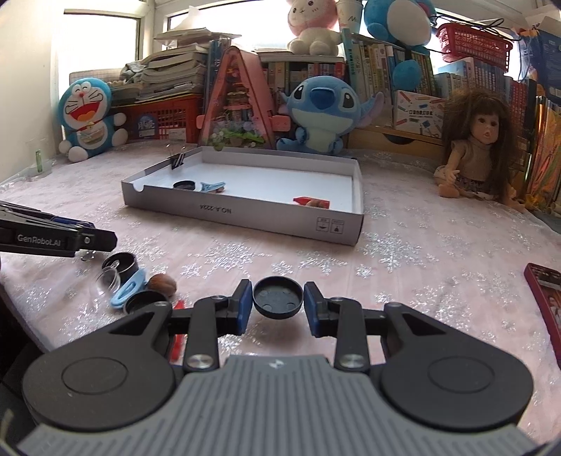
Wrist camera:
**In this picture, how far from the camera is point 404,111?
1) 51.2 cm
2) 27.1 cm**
1

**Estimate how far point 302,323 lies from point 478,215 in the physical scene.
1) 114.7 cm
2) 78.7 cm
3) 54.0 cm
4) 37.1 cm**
4

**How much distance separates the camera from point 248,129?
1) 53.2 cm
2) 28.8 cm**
1

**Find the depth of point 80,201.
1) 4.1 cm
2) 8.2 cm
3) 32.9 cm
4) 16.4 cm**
3

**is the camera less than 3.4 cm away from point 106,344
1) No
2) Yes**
1

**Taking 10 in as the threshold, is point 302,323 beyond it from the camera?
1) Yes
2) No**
2

